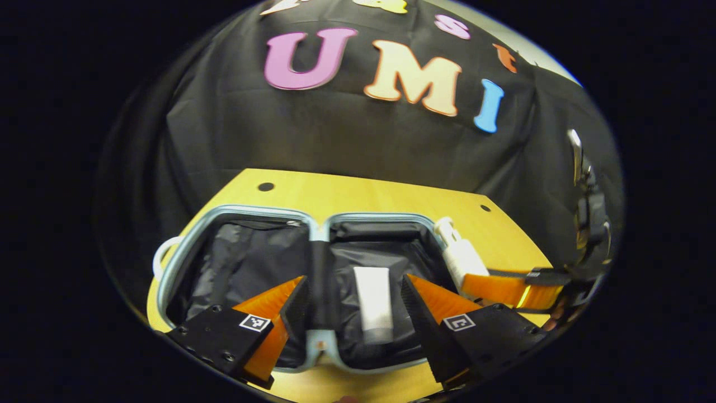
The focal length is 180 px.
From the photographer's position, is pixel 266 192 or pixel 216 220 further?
pixel 266 192

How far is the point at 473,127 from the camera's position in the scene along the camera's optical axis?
0.566m

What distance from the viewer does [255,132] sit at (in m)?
0.515

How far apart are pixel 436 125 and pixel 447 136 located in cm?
7.1

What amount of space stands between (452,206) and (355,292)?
20.40 inches

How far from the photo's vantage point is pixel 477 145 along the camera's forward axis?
617 millimetres

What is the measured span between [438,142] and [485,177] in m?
0.375

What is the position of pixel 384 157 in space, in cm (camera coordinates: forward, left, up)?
(62.8, -10.1, 20.0)

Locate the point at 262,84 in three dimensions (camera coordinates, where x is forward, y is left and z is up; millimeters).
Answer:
(401, 317, 459)

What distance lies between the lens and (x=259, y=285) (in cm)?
21.7

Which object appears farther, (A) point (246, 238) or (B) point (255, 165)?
(B) point (255, 165)

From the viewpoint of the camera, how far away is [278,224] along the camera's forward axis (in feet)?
1.036

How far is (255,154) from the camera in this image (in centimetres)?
56.9

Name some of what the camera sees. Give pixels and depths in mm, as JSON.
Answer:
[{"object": "desk", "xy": [380, 196], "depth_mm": 571}, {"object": "open suitcase", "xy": [313, 235], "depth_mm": 280}]

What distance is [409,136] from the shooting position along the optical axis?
585mm

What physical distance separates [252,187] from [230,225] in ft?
0.767

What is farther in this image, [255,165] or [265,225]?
[255,165]

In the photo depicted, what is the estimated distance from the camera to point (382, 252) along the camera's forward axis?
327mm
